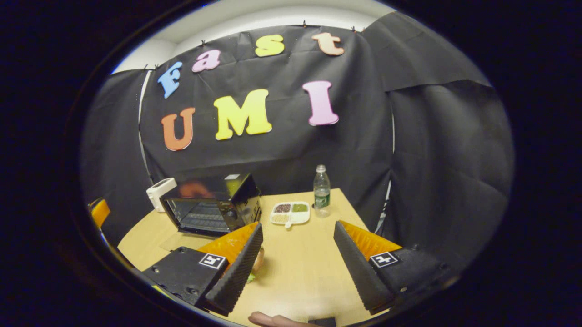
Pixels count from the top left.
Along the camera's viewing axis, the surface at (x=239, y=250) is 8.8cm out.
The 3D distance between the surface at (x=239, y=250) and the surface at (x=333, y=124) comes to 80.8cm.
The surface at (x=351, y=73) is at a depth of 67.2cm.
